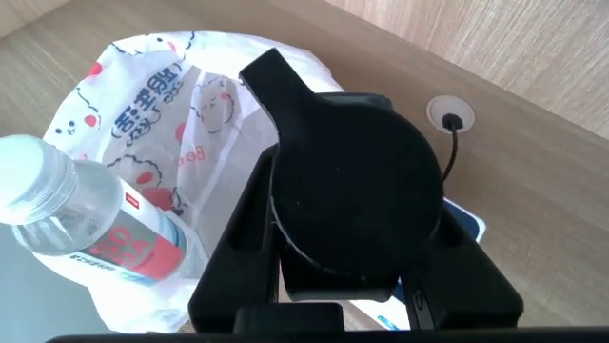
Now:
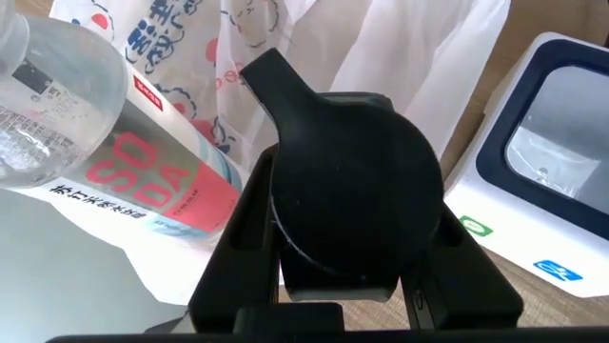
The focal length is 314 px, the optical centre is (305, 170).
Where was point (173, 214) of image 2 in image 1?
[135, 269]
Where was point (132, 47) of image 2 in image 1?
[117, 126]
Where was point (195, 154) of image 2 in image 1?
[155, 231]
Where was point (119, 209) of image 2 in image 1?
[101, 266]
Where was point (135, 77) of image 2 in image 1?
[125, 192]
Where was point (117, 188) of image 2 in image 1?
[105, 255]
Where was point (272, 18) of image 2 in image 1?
[228, 113]
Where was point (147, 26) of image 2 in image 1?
[131, 109]
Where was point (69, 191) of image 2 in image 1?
[78, 257]
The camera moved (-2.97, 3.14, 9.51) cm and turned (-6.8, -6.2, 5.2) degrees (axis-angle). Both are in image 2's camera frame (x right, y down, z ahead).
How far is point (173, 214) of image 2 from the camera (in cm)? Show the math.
Same point in image 1: (135, 269)
Lens distortion: small
Without the rotation = (135, 269) rotated by (6.8, 6.2, -5.2) degrees = (188, 238)
Disparity in y = 238 - 214 = 24 px
Pixels from centre = 238 - 170 = 68 px
Depth = (focal length * move down - pixels from centre * move ahead) / disparity = (314 * 3.14 - 68 * 9.51) / 24 = (985.96 - 646.68) / 24 = 339.28 / 24 = 14.1 cm
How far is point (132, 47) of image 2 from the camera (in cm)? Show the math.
Same point in image 1: (117, 126)
Lens distortion: small
Without the rotation = (117, 126) rotated by (6.8, 6.2, -5.2) degrees = (153, 106)
Disparity in y = 106 - 47 = 59 px
Pixels from centre = 106 - 170 = -64 px
Depth = (focal length * move down - pixels from centre * move ahead) / disparity = (314 * 3.14 - (-64) * 9.51) / 59 = (985.96 - (-608.64)) / 59 = 1594.6 / 59 = 27.0 cm
